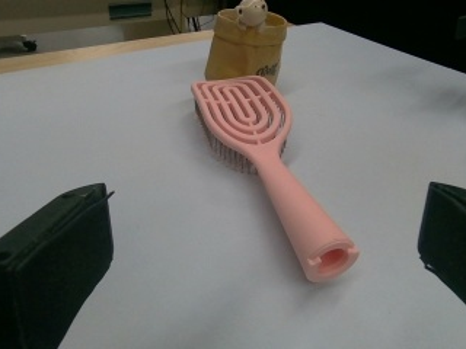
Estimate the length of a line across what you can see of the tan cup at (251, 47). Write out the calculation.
Actual size ≈ 7.3 cm
Opposite edges: (211, 43), (281, 50)
Size in the image = √((281 − 211)² + (50 − 43)²) = 70 px
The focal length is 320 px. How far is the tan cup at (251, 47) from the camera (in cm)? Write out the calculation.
Depth = focal length × actual size ÷ size in the image = 320 × 7.3 ÷ 70 = 33.4 cm
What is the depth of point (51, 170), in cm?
22.4
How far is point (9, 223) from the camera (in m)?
0.185
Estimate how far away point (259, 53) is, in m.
0.316
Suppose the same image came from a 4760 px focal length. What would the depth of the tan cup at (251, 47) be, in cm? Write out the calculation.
Depth = focal length × actual size ÷ size in the image = 4760 × 7.3 ÷ 70 = 496.4 cm
